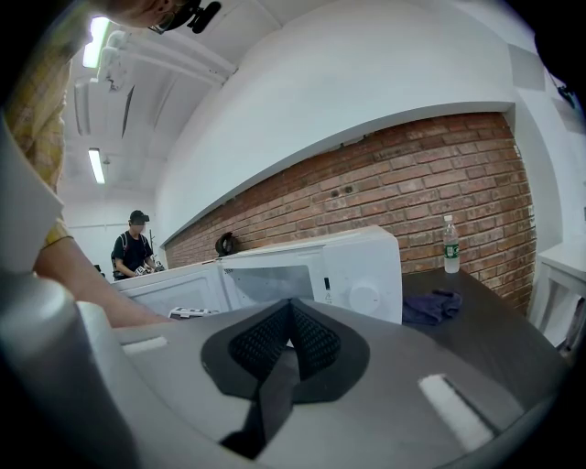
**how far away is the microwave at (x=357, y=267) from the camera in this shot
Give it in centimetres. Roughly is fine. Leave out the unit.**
17

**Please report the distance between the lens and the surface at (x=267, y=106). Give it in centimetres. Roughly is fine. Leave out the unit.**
70

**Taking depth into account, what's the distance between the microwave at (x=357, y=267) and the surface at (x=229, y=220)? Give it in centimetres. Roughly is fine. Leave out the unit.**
122

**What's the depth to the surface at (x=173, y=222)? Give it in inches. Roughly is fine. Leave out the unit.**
73

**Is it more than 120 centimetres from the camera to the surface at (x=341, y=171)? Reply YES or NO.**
NO

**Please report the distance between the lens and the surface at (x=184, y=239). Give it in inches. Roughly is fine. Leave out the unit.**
76

